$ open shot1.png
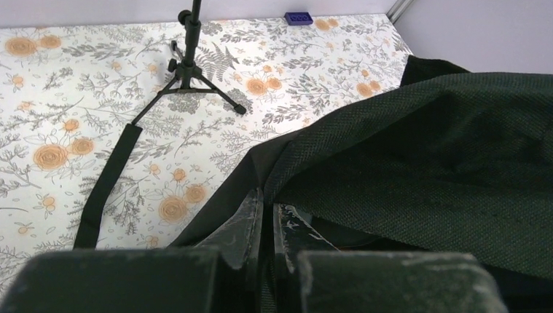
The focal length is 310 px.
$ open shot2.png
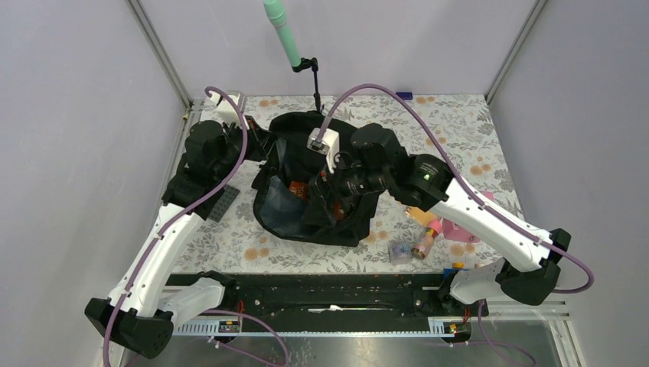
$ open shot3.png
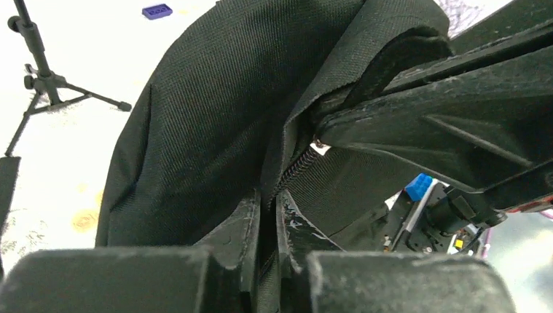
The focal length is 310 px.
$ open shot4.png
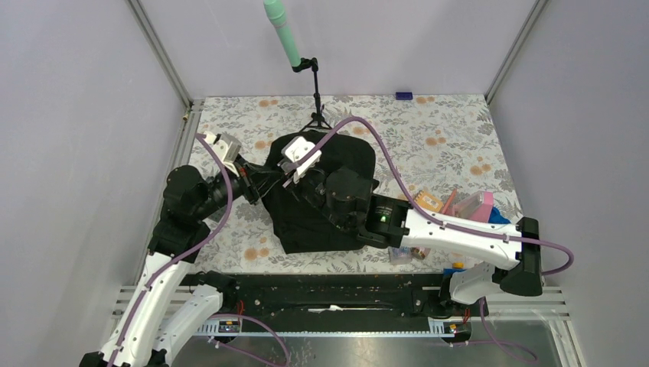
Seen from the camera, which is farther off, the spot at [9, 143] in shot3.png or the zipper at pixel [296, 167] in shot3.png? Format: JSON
{"estimate": "spot at [9, 143] in shot3.png"}
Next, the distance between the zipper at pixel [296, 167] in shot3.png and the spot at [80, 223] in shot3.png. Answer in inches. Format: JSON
{"estimate_in": 16.1}
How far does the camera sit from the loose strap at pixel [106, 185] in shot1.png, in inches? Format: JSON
{"estimate_in": 17.1}
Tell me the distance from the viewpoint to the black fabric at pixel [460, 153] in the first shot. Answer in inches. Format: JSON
{"estimate_in": 5.5}
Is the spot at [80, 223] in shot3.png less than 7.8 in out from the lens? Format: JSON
{"estimate": false}
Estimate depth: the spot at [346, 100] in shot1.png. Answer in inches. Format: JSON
{"estimate_in": 27.0}
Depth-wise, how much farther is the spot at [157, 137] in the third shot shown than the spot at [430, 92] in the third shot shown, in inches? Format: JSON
{"estimate_in": 1.0}
